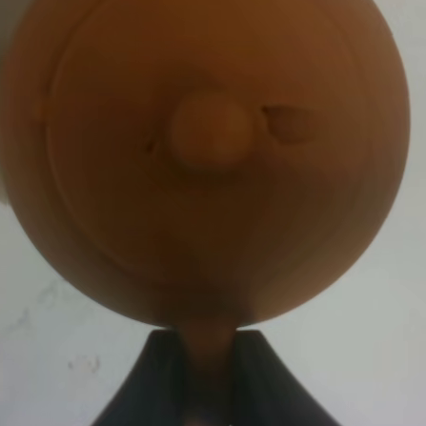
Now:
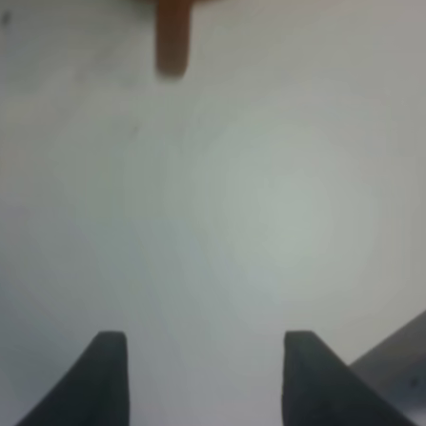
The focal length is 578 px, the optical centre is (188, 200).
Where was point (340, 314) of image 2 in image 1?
out of view
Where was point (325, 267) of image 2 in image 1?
out of view
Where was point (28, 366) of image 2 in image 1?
out of view
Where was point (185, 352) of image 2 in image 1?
out of view
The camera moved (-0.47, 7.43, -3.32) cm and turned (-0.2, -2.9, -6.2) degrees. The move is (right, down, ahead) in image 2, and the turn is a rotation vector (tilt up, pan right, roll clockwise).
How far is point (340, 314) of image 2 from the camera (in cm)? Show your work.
In image 1: out of view, so can't triangulate
Estimated depth ≈ 28.9 cm
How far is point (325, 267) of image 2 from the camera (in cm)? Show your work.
In image 1: out of view, so can't triangulate
Estimated depth ≈ 27.8 cm
